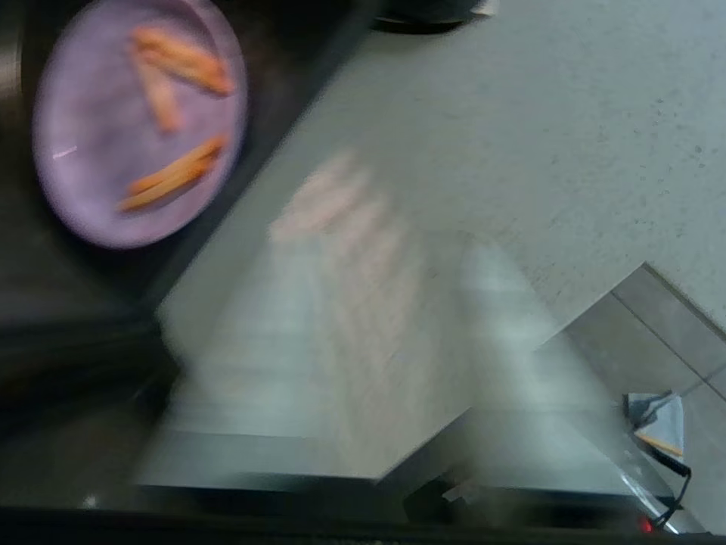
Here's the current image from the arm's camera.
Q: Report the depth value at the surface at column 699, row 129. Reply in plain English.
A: The surface at column 699, row 129 is at a depth of 12.3 in.
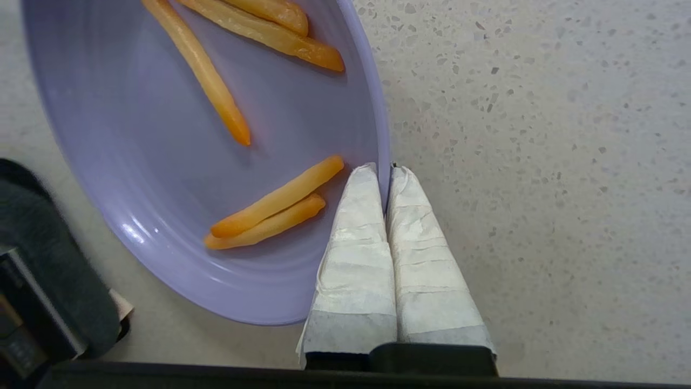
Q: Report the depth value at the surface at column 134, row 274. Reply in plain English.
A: The surface at column 134, row 274 is at a depth of 10.6 in.
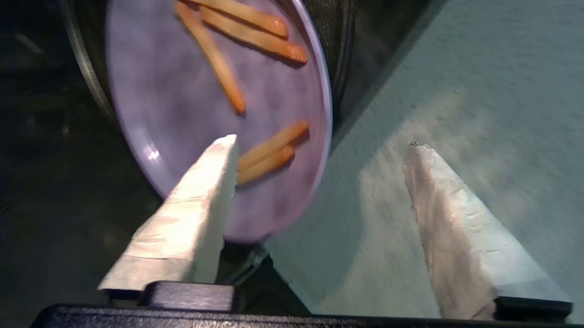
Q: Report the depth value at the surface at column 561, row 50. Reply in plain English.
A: The surface at column 561, row 50 is at a depth of 6.0 in.
